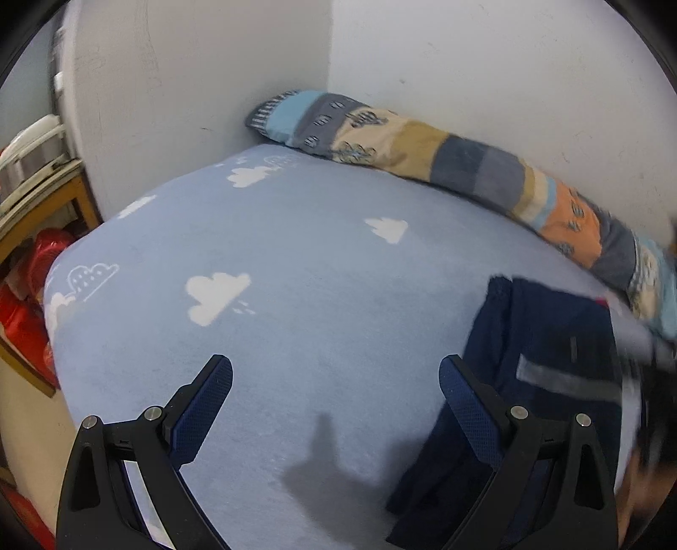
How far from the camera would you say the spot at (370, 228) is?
roughly 16.9 inches

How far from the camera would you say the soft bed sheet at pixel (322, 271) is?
roughly 13.6 inches

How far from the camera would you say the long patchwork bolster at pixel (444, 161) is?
roughly 20.2 inches

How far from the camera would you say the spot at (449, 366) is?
roughly 3.7 inches

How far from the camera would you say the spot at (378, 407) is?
roughly 8.7 inches

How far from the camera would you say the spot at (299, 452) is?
roughly 7.4 inches

